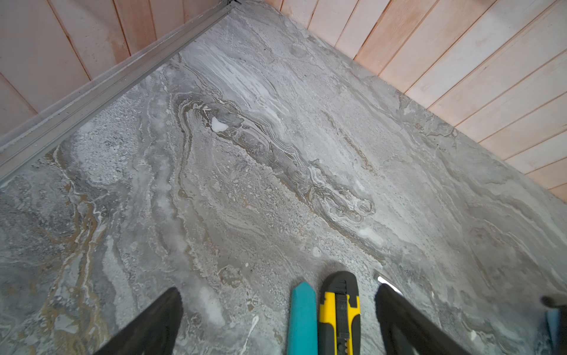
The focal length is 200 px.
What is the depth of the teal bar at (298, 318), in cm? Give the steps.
Physical span: about 2.6 cm
Opposite edges: (289, 318), (317, 318)
Apparent span = 317 - 289 = 28 px
Distance = focal length * physical span / apparent span = 200 * 2.6 / 28 = 18.6 cm
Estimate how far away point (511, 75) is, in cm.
36.9
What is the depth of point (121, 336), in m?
0.066
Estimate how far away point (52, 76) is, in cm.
22.8
